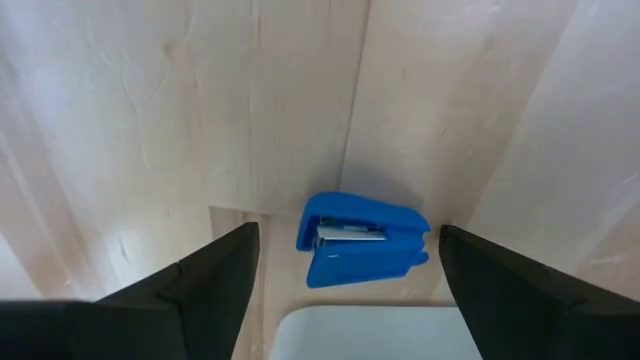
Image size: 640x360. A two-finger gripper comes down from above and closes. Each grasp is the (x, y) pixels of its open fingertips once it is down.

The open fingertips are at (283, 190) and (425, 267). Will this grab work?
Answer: Yes

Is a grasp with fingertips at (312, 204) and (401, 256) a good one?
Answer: No

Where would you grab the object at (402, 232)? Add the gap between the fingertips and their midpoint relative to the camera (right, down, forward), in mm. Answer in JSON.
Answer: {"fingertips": [[269, 203], [458, 244]], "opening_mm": 61, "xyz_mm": [14, 13, 102]}

